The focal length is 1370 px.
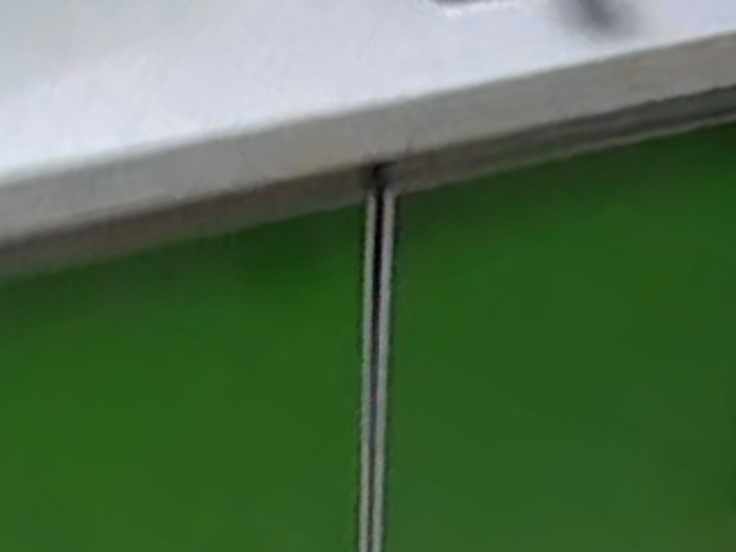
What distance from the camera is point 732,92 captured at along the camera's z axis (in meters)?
0.94

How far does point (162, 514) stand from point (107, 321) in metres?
0.20

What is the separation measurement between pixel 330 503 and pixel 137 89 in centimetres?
64.1

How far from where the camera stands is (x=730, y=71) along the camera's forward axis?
3.045 feet

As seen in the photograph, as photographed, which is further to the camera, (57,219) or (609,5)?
(609,5)

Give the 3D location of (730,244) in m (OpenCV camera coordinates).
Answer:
(0.305, -0.027, 1.161)

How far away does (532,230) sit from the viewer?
1.11 meters

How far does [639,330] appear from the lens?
121.7cm

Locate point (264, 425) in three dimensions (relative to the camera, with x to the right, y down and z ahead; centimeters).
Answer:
(-10.0, 14.3, 131.7)

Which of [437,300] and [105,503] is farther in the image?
[105,503]

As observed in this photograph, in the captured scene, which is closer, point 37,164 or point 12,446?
point 37,164

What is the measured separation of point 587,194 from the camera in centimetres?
108.0

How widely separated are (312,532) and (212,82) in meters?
0.64

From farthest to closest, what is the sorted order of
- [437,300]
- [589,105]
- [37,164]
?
[437,300], [589,105], [37,164]

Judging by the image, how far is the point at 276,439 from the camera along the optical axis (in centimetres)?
132.0

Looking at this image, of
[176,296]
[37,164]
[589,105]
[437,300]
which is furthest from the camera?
[176,296]

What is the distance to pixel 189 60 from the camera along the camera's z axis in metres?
0.84

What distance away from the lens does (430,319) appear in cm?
114.9

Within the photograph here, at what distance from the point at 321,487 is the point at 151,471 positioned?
16.5cm

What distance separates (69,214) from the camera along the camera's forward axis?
0.78m

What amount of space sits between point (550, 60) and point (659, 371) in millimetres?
491

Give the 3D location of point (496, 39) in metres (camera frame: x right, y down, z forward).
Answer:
(0.081, -0.149, 0.857)

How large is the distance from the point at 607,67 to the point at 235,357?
0.56m
